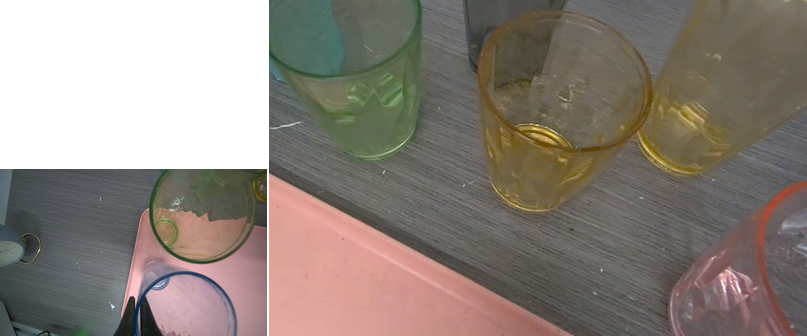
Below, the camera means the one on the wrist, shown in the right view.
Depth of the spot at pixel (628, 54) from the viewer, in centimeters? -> 19.7
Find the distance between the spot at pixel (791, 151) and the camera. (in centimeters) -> 30.9
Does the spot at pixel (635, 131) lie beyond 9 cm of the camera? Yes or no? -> yes
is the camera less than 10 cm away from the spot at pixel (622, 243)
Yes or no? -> no
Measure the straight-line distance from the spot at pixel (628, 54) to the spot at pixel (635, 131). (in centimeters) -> 4.6
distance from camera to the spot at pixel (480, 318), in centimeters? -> 20.4
